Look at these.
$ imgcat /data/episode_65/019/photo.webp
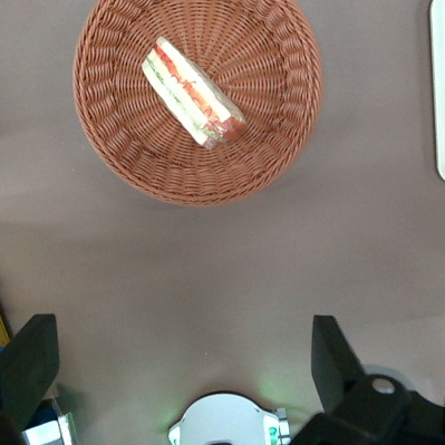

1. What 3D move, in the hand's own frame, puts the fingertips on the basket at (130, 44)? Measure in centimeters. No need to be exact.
10 cm to the left; 16 cm up; 40 cm forward
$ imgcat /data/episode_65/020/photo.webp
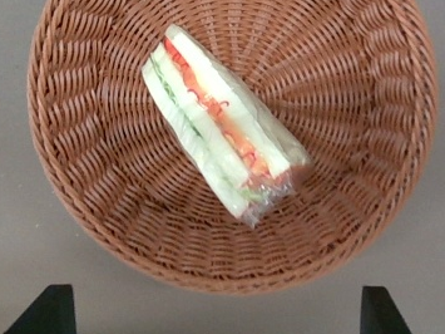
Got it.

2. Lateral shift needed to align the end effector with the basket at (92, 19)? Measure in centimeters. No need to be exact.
11 cm to the left
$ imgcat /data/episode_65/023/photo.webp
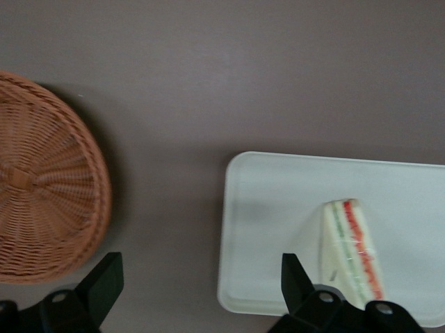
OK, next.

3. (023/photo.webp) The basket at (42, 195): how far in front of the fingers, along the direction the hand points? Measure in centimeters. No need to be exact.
23 cm
